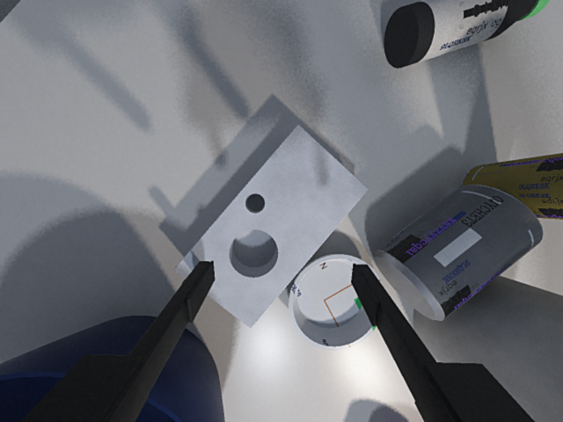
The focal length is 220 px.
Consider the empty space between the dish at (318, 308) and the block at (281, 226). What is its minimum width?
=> 0.2 in
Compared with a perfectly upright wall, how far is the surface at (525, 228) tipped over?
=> 87 degrees
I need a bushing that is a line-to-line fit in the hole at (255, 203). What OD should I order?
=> 0.7 in
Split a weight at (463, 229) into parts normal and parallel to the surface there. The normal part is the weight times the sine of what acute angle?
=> 45 degrees
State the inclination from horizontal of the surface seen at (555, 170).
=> 90 degrees
